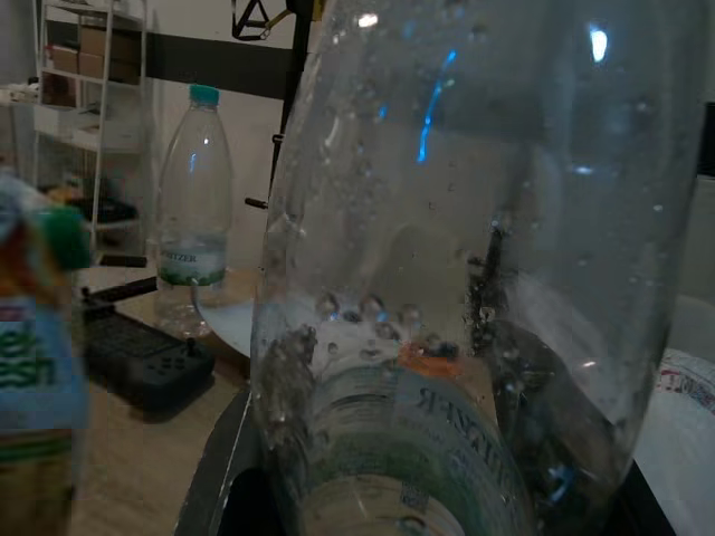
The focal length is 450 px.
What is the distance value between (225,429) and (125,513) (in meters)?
0.301

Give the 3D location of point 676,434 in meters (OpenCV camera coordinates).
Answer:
(0.220, 0.119, 0.314)

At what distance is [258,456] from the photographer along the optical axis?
0.066 metres

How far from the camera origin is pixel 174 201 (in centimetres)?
48.6

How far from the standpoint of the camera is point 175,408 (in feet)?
1.359

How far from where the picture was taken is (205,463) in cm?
7.1

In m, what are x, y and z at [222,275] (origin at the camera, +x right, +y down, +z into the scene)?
(-0.161, 0.016, 0.548)

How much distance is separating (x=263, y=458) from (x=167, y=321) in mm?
494

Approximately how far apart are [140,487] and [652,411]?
37.5cm

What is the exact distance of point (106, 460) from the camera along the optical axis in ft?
1.128

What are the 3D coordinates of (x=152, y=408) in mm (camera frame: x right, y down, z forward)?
(-177, 126, 394)

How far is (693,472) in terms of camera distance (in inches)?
11.50

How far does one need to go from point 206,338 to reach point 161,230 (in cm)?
13.3

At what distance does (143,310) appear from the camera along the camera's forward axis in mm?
549

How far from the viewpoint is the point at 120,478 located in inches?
13.00

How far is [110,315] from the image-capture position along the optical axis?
0.498m
